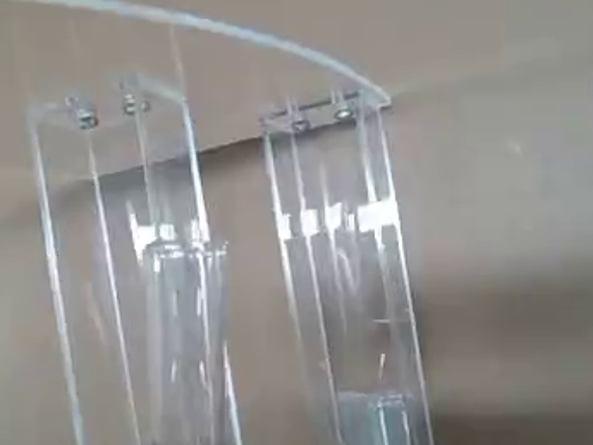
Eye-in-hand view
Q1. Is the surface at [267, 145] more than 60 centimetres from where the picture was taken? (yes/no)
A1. No

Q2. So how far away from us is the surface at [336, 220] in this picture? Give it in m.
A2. 0.299 metres

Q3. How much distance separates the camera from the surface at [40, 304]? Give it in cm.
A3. 34.6 centimetres

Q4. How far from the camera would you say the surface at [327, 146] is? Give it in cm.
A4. 30.1 centimetres

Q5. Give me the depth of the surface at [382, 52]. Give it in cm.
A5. 29.6 centimetres

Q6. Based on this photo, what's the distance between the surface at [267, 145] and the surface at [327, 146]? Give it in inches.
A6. 1.1 inches

